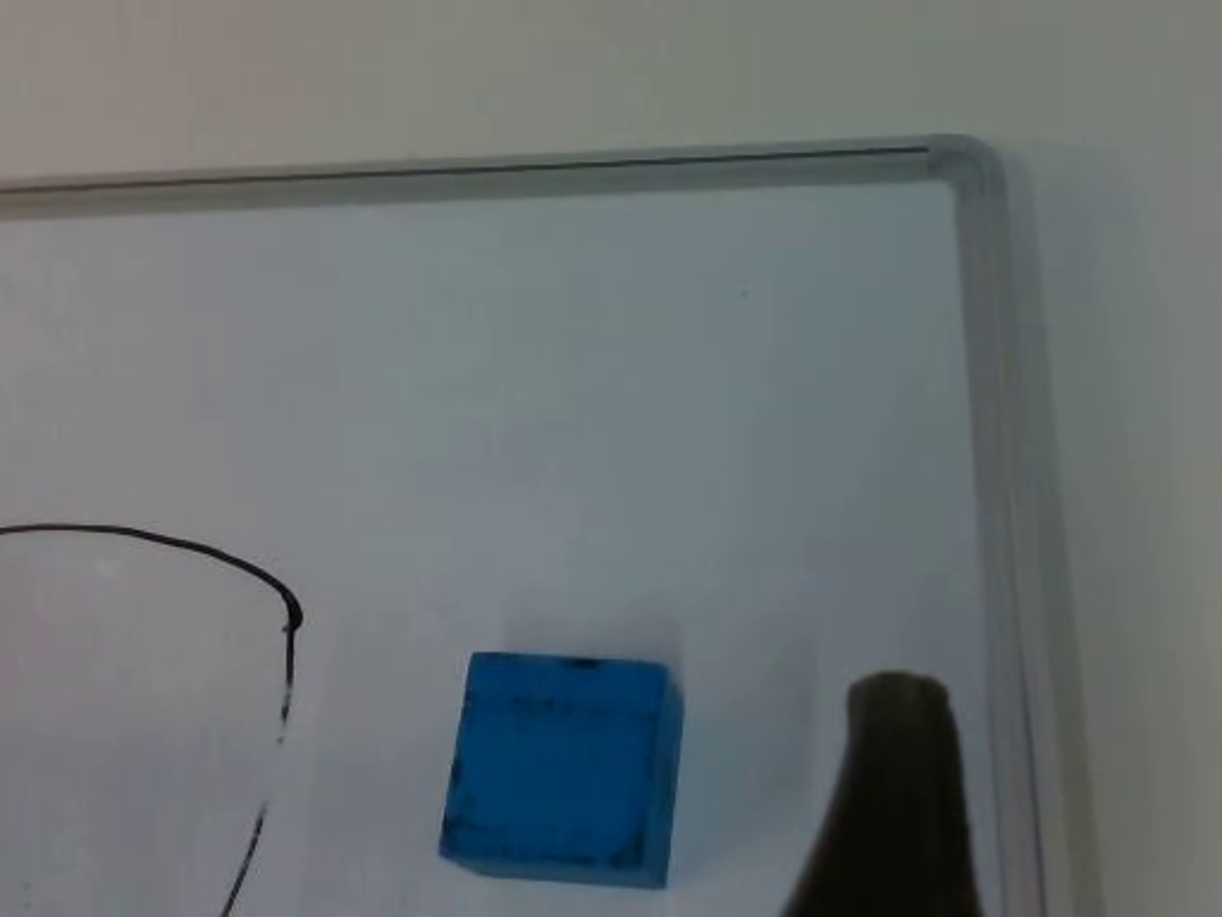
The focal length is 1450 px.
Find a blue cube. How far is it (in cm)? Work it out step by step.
Pixel: (562, 765)
Endpoints: (453, 758), (677, 777)
Size in pixels = √((677 − 453)² + (777 − 758)²) = 225 px
Real size ≈ 5.8 cm
Depth = focal length × real size ÷ size in pixels = 1450 × 5.8 ÷ 225 = 37.4 cm
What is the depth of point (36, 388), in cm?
47.3
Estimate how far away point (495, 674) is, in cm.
36.7
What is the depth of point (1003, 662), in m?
0.410
